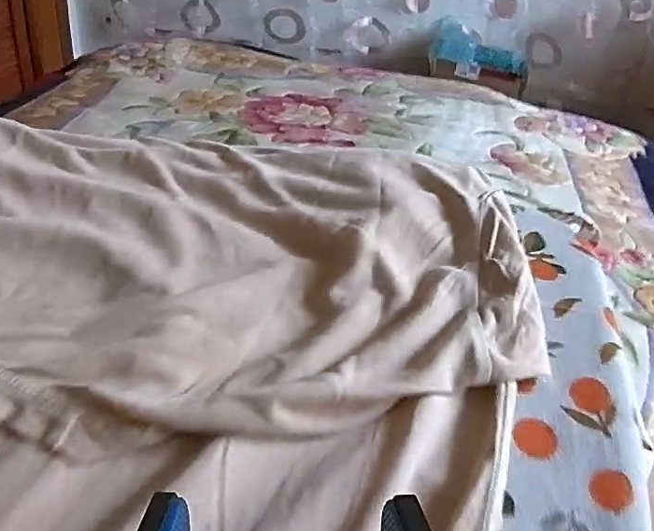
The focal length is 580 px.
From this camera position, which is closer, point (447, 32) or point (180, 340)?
point (180, 340)

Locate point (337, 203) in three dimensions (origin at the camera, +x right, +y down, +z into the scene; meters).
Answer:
(0.007, -0.037, 0.347)

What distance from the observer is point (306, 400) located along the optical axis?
0.751ft

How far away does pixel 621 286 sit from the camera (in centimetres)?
89.5

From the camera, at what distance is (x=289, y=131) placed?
47.40 inches

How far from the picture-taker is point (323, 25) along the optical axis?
201.0 centimetres

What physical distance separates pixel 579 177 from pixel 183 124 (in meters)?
0.855

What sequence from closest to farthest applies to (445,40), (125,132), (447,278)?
1. (447,278)
2. (125,132)
3. (445,40)

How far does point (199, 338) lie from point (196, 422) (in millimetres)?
52

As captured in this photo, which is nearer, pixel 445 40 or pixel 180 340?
pixel 180 340

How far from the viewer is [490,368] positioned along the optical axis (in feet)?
0.833

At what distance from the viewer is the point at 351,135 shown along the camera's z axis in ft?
3.953

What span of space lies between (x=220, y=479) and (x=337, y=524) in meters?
0.048

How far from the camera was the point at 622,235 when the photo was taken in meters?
1.026

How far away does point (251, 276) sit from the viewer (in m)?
0.302

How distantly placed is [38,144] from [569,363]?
0.412m

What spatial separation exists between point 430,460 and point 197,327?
0.124m

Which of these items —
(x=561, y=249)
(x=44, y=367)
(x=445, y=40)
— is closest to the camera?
(x=44, y=367)

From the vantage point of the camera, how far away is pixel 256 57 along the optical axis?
4.905ft

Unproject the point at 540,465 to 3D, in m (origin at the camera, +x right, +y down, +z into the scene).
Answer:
(0.095, 0.084, 0.230)

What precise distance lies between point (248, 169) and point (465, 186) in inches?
5.63

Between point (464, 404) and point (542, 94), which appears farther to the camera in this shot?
point (542, 94)

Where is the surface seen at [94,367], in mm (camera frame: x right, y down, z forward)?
(-105, 44, 244)
